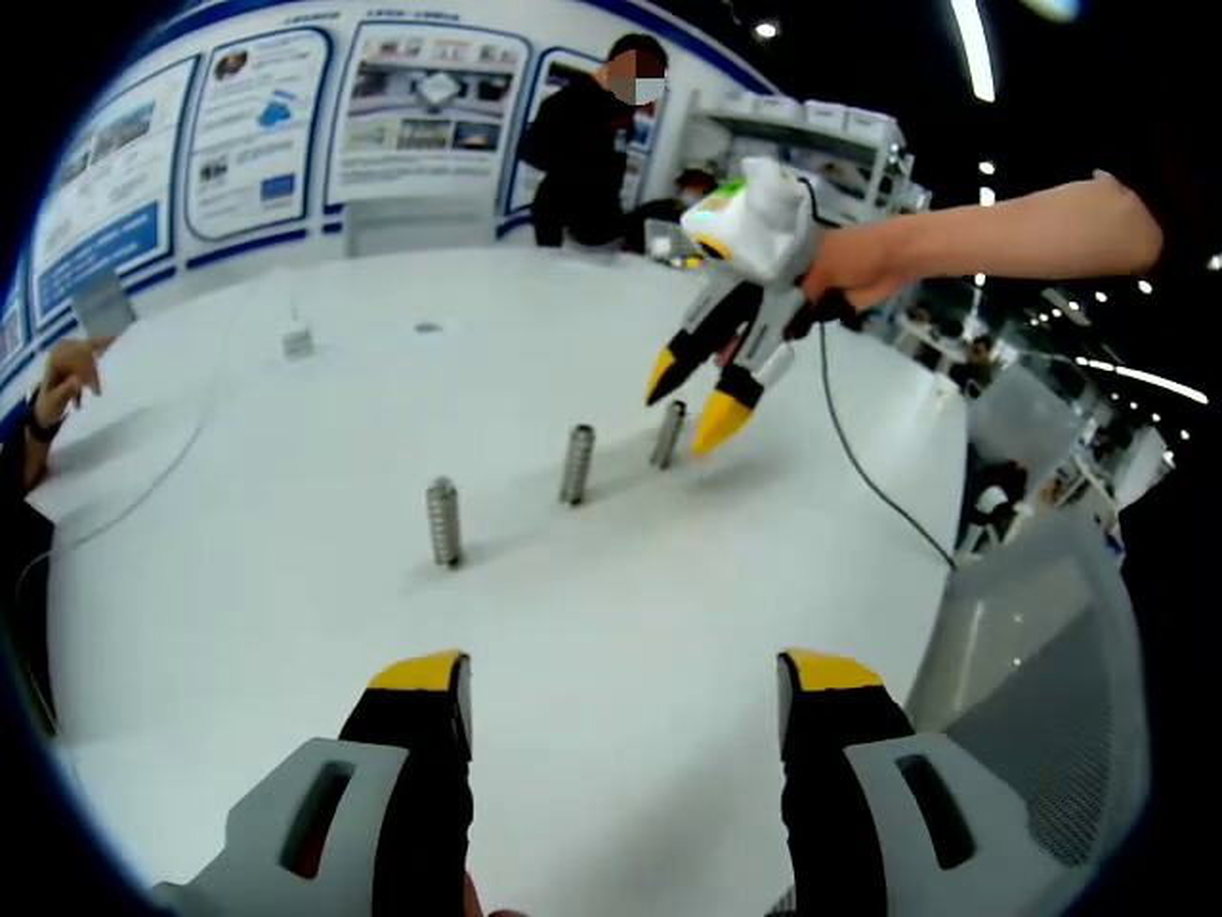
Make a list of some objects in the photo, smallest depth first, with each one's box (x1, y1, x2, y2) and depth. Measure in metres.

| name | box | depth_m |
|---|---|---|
| metal spring | [426, 478, 462, 567] | 0.175 |
| metal spring | [559, 424, 594, 506] | 0.241 |
| metal spring | [649, 401, 687, 470] | 0.301 |
| small white box | [283, 325, 315, 361] | 0.319 |
| gray mesh chair | [346, 197, 496, 258] | 0.771 |

